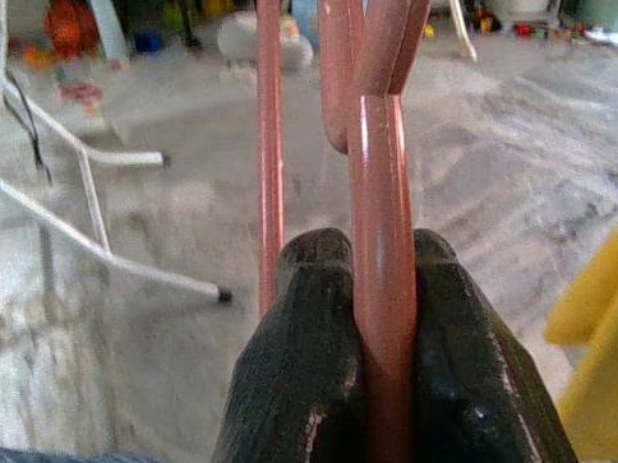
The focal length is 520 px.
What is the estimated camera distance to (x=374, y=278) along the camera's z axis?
0.064 m

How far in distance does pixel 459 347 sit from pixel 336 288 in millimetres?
18

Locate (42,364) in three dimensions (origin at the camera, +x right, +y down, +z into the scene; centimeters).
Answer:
(-48.8, 24.5, 98.0)

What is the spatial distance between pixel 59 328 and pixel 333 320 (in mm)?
1106

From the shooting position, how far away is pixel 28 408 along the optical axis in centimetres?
91.7

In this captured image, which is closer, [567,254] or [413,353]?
[413,353]

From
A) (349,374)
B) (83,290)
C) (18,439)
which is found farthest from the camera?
(83,290)

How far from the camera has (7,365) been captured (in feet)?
3.222

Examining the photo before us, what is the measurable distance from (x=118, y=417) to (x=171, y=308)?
0.777 ft

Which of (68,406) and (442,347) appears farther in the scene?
(68,406)

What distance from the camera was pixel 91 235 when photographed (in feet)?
4.061

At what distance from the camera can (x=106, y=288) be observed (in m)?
1.112

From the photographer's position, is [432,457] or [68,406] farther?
[68,406]

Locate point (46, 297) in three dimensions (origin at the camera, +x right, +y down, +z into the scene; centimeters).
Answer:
(-54.0, 13.8, 110.2)

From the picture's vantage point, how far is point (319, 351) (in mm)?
61

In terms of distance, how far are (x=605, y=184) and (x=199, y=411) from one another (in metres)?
1.135

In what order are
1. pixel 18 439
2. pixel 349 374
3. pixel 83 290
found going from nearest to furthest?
pixel 349 374 → pixel 18 439 → pixel 83 290

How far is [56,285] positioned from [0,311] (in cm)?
11.1

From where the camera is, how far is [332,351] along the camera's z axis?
0.061 meters

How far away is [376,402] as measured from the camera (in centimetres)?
6.2

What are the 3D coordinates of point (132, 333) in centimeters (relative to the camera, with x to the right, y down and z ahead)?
(-34.0, 19.8, 102.1)

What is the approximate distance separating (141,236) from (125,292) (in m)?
0.170

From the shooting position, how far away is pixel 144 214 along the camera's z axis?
4.213 feet
